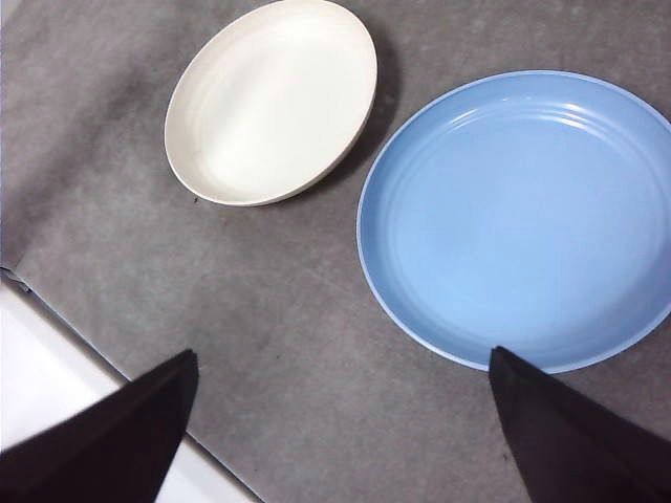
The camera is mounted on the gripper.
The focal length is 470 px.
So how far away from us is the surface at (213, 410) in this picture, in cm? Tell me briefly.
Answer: From the viewpoint of this photo, the surface at (213, 410) is 34.6 centimetres away.
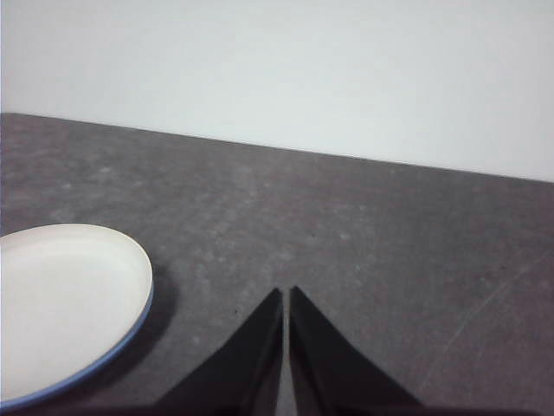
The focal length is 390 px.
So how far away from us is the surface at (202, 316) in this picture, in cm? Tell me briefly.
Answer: From the viewpoint of this photo, the surface at (202, 316) is 37.6 centimetres away.
